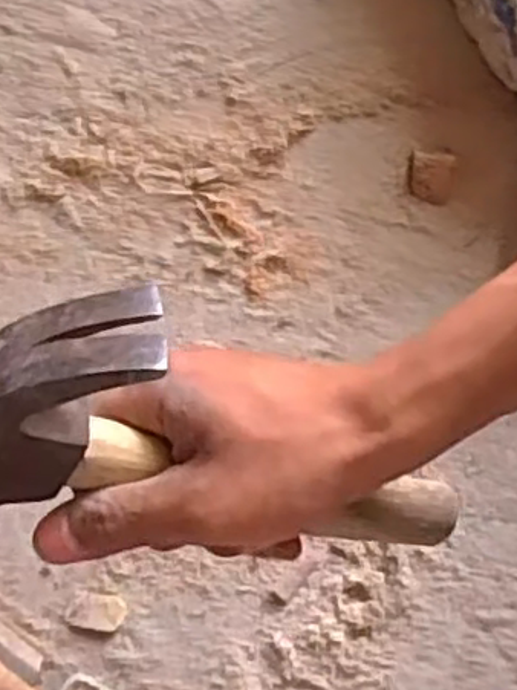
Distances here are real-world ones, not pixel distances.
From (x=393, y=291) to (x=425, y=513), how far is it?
6.26 inches

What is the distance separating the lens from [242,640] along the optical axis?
0.495m

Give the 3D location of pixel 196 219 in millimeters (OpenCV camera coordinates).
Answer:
(-36, -73, 532)

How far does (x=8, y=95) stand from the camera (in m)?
0.546

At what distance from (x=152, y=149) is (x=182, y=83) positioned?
0.046m

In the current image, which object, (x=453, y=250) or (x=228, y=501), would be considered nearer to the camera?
(x=228, y=501)

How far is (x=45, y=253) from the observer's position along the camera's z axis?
0.530m

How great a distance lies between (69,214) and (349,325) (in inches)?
6.79

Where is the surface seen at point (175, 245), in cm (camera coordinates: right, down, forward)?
(-4.8, -5.8, 53.0)

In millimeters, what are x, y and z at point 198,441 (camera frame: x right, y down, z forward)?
(-21, 31, 327)

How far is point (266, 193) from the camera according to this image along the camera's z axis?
535mm

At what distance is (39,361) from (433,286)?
0.950 ft

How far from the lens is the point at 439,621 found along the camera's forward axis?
0.498 metres

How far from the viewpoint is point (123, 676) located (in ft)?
1.617

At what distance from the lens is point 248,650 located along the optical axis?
494mm

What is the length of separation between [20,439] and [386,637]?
260 mm

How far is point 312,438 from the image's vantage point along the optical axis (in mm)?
327

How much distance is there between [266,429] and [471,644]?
230 mm

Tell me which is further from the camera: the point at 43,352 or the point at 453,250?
the point at 453,250

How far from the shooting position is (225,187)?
0.535 m
